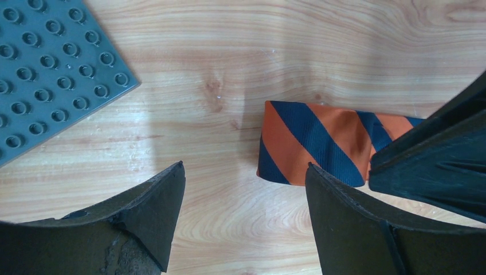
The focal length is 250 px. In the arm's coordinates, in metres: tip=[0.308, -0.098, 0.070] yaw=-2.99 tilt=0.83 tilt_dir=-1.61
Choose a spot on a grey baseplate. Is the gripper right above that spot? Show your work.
Grey baseplate: at (66, 74)
Spot straight below the gripper: (229, 154)
Offset right in the picture ≈ -0.115 m
Offset up in the picture ≈ 0.058 m
Picture right, in the arm's axes = (cos(yaw), sin(yaw)) = (cos(-2.99), sin(-2.99)) = (-0.989, -0.151)
Picture up, in the arm's axes = (-sin(yaw), cos(yaw)) = (0.151, -0.989)
Move = offset right × picture right + offset up × picture up = -0.115 × (-0.989, -0.151) + 0.058 × (0.151, -0.989) = (0.122, -0.040) m
New position = tip + move = (0.308, -0.098) + (0.122, -0.040) = (0.430, -0.138) m
Length of the move = √(0.122² + (-0.040)²) = 0.128 m
Lined up (within 0.02 m)? 0.128 ≥ 0.02, so no
